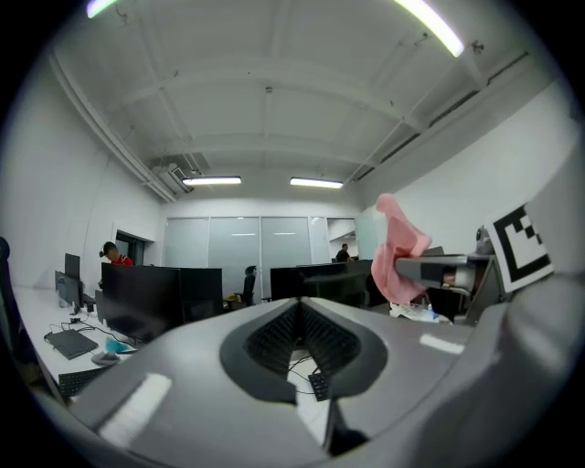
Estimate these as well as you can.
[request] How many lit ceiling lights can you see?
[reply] Four lights
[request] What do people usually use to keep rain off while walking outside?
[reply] An umbrella or raincoat
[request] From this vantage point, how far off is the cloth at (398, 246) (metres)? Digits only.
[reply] 0.16
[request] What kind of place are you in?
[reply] You are in an office with white walls, desks and computer monitors.
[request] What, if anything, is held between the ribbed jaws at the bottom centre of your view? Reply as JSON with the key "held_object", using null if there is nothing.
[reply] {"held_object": null}
